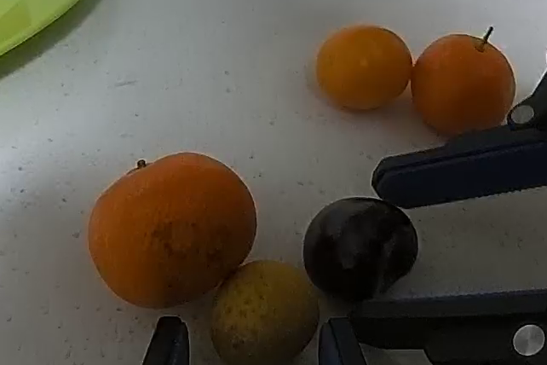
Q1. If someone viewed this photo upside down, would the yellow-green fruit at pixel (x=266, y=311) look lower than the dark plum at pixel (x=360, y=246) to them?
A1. No.

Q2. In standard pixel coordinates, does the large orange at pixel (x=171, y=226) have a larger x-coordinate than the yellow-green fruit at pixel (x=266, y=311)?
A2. No.

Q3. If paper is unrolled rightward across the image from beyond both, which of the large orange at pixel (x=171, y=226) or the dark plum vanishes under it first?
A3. The large orange.

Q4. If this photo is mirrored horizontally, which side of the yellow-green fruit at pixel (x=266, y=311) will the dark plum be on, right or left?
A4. Left.

